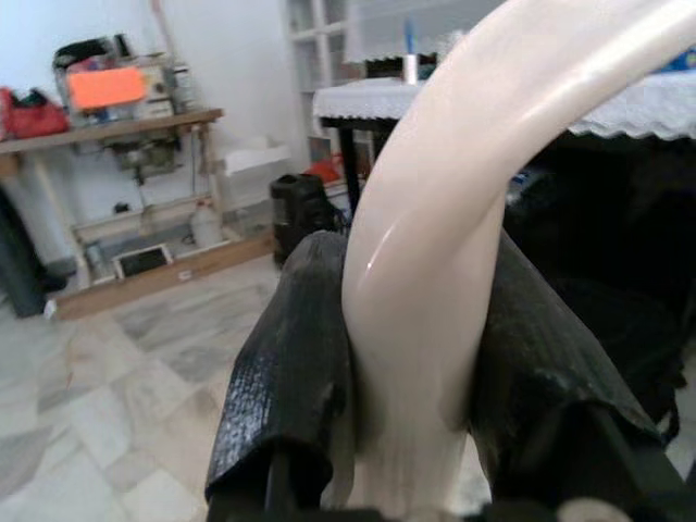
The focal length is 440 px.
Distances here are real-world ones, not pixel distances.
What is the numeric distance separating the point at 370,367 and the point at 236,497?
0.126 feet

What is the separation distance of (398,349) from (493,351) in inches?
0.55

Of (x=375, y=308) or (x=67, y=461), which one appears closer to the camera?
(x=375, y=308)

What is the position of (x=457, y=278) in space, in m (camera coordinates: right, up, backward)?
(0.014, -0.004, -0.059)

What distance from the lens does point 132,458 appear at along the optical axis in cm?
108.2

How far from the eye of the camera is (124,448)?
1.114 metres

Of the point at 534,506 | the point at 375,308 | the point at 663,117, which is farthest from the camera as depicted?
the point at 663,117

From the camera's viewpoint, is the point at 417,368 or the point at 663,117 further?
the point at 663,117

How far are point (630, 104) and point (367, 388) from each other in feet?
3.429

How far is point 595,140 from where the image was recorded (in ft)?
3.285

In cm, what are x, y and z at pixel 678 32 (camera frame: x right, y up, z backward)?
(5.7, 3.8, -7.7)

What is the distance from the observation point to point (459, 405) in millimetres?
70

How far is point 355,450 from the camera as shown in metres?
0.066

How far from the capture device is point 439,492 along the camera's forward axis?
8.2 cm

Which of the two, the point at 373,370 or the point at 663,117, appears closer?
the point at 373,370

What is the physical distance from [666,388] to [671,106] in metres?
0.557

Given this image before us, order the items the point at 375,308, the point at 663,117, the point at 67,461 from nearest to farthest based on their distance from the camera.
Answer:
1. the point at 375,308
2. the point at 663,117
3. the point at 67,461

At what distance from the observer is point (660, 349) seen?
885 mm

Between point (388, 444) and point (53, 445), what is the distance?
1.419 m

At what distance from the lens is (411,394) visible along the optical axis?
0.066 m

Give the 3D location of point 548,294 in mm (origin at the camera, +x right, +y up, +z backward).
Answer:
(31, -7, -67)

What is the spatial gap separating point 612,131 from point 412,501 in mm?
1054

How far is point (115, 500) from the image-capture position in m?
0.978
